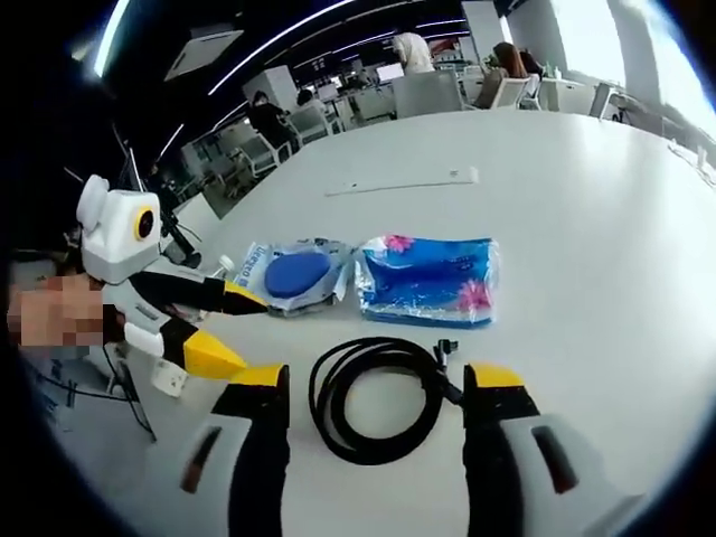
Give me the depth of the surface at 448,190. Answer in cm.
35.2 cm.
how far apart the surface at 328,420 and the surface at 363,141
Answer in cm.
77.3 cm.
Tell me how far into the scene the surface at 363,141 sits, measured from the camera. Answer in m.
0.721 m.
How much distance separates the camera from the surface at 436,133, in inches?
22.8 in.
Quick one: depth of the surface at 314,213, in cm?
43.6 cm.
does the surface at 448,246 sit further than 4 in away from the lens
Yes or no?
Yes.
